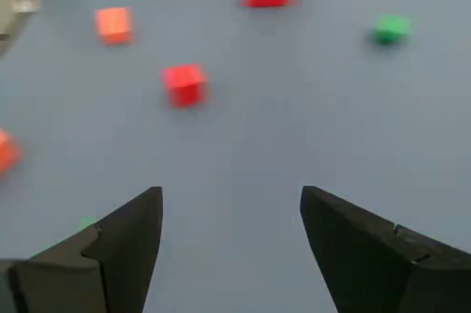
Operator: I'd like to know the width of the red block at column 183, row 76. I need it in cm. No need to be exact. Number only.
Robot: 4
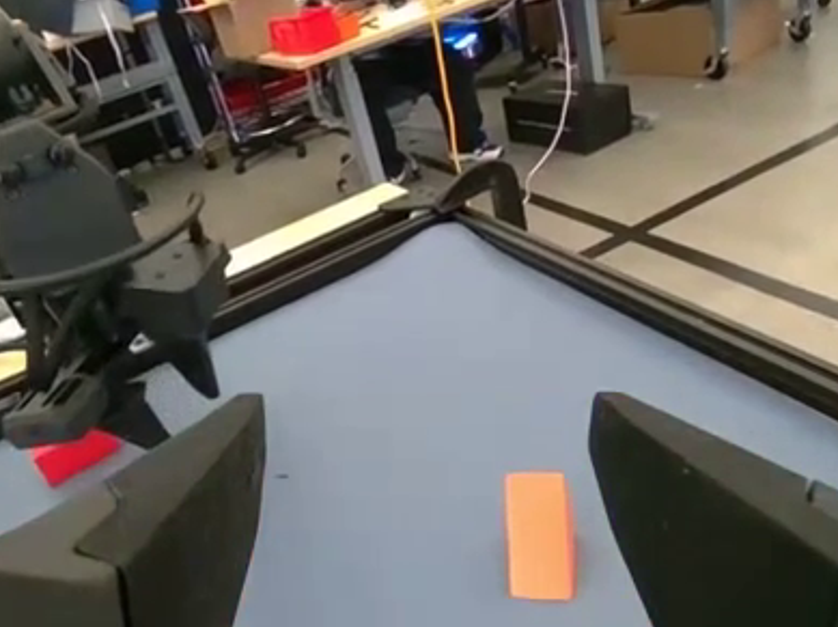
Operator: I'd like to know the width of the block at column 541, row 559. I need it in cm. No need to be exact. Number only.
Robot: 3
